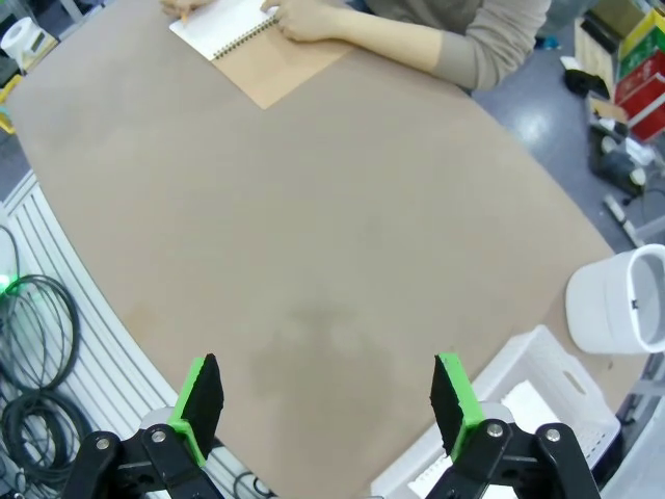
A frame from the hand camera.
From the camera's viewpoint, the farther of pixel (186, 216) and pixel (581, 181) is pixel (581, 181).
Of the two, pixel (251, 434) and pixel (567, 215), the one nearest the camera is pixel (251, 434).
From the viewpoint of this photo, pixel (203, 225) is 47.2 cm away.
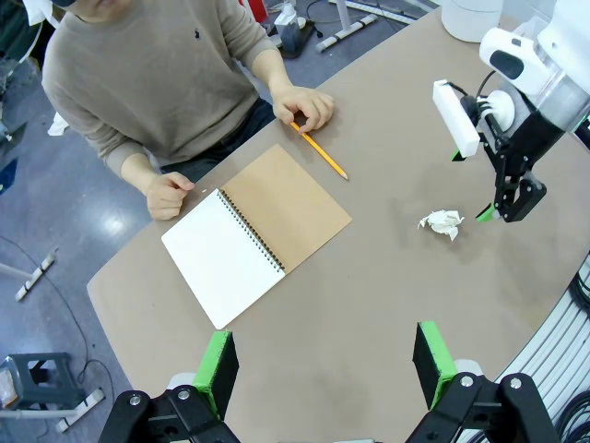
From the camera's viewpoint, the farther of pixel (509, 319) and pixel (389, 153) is pixel (389, 153).
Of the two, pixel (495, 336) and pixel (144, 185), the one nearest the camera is pixel (495, 336).
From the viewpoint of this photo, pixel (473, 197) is 49.4 cm away.
